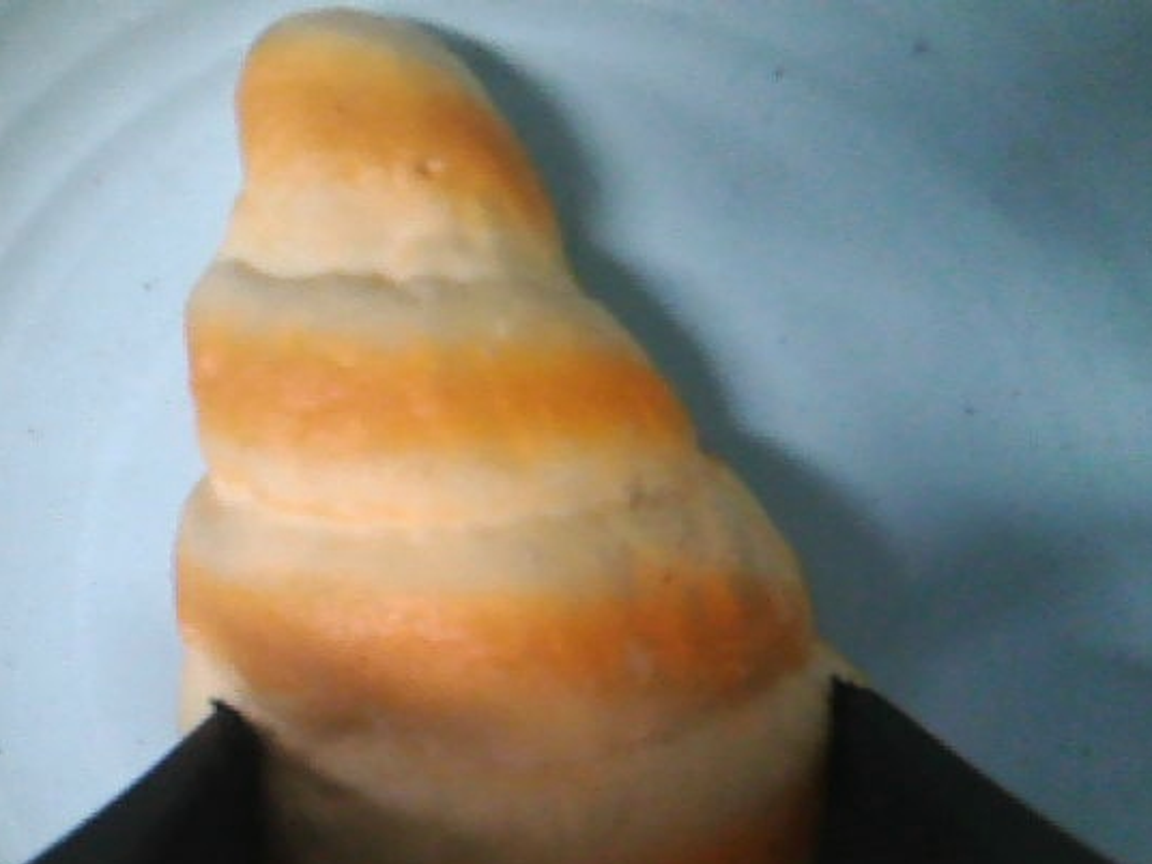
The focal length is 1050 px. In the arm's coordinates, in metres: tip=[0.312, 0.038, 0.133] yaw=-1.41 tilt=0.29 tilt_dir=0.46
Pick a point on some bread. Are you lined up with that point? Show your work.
Bread: pixel (504, 602)
Going straight down, the gripper lands at: (558, 778)
Gap right in the image ≈ -0.003 m
Gap up in the image ≈ 0.023 m
Image right, in the arm's axes = (cos(yaw), sin(yaw)) = (cos(-1.41), sin(-1.41)) = (0.160, -0.987)
Image up, in the arm's axes = (-sin(yaw), cos(yaw)) = (0.987, 0.160)
Move = gap right × image right + gap up × image up = -0.003 × (0.160, -0.987) + 0.023 × (0.987, 0.160) = (0.022, 0.007) m
Goal = tip + move = (0.312, 0.038) + (0.022, 0.007) = (0.334, 0.045) m
Distance to move = √(0.022² + 0.007²) = 0.023 m
Lined up (within 0.02 m)? 0.023 ≥ 0.02, so no
